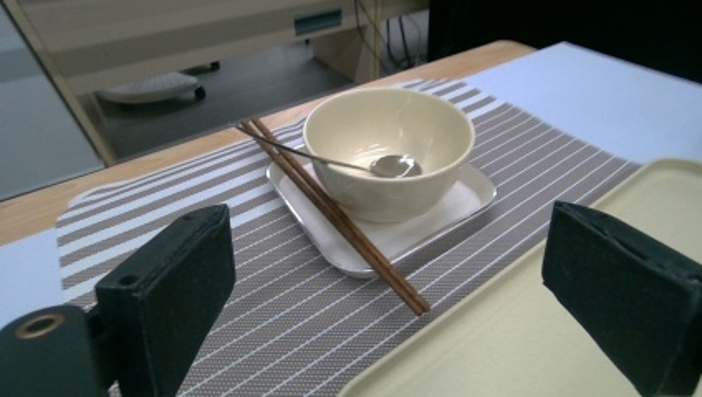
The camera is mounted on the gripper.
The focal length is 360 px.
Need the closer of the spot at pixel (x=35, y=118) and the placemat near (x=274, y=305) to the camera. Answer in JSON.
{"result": "placemat near (x=274, y=305)"}
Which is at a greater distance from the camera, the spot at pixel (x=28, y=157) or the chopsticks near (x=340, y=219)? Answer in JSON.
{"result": "spot at pixel (x=28, y=157)"}
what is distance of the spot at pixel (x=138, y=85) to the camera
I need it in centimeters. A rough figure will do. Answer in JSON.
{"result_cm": 162}
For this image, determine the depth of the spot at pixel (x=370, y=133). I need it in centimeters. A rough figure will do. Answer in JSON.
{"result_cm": 31}
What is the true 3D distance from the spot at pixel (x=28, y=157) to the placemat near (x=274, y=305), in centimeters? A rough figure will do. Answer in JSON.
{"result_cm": 131}
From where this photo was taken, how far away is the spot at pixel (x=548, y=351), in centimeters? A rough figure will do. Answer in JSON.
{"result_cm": 20}
